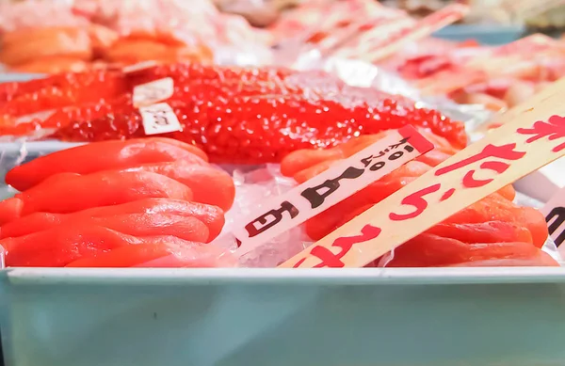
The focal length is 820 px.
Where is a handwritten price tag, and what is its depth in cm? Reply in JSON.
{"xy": [330, 186], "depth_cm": 48.0}
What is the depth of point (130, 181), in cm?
48.0
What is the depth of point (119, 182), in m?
0.479
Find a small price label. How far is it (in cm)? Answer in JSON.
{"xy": [159, 119], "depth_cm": 58.8}
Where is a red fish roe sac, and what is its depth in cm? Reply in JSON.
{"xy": [270, 122], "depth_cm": 59.2}
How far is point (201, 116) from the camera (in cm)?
59.3
